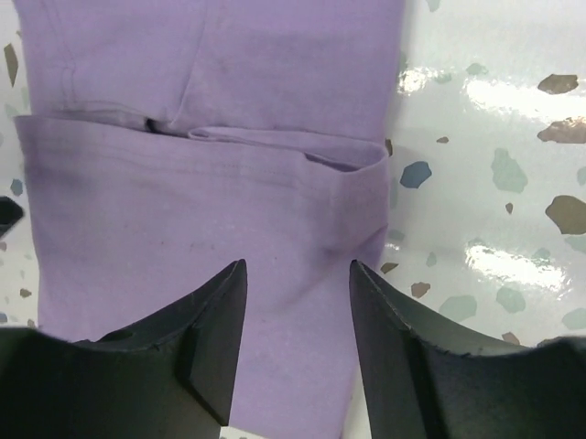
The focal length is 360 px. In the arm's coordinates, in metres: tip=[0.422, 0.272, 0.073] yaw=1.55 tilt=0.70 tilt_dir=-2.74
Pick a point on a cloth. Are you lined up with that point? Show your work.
Cloth: pixel (269, 91)
Where the gripper would land if lowered straight down: (324, 240)
Gap right in the picture ≈ -0.033 m
Gap up in the picture ≈ 0.075 m
Picture right, in the arm's axes = (cos(yaw), sin(yaw)) = (cos(1.55), sin(1.55)) = (0.021, 1.000)
Picture up, in the arm's axes = (-sin(yaw), cos(yaw)) = (-1.000, 0.021)
Move = gap right × picture right + gap up × picture up = -0.033 × (0.021, 1.000) + 0.075 × (-1.000, 0.021) = (-0.076, -0.031) m
New position = tip + move = (0.422, 0.272) + (-0.076, -0.031) = (0.346, 0.241) m
Distance to move = √((-0.076)² + (-0.031)²) = 0.082 m
Lined up (within 0.02 m)? 0.082 ≥ 0.02, so no
